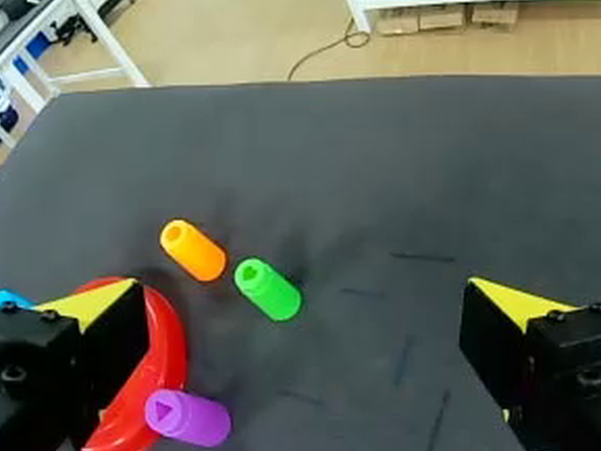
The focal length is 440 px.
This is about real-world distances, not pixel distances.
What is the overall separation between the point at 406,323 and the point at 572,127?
197mm

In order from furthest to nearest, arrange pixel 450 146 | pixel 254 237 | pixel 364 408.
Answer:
pixel 254 237 → pixel 450 146 → pixel 364 408

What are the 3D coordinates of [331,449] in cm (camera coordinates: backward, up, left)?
(-25.5, -14.5, -1.8)

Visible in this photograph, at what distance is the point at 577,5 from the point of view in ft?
3.981

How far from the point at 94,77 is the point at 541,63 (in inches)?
107.59

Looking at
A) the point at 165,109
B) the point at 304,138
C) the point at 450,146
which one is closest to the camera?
the point at 450,146

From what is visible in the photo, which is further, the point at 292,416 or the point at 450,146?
the point at 450,146

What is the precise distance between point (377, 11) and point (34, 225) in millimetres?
1568

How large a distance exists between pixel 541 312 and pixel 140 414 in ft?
0.977

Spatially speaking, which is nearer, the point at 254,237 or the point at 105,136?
the point at 254,237

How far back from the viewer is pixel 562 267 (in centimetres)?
24.9

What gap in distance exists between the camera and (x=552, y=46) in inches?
46.87

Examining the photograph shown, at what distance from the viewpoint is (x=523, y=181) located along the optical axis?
291 millimetres

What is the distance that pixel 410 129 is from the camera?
36.0 centimetres

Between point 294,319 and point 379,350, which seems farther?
point 294,319

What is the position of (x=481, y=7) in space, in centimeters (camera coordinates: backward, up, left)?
(-132.7, 75.4, -64.9)

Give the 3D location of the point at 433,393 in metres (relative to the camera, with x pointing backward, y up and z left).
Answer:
(-0.248, -0.106, -0.078)

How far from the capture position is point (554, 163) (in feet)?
0.935

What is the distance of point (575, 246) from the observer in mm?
251

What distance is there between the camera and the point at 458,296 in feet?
0.894

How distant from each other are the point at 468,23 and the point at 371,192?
138.0 centimetres

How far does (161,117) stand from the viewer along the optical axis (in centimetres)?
53.0

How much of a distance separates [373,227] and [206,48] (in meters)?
2.077
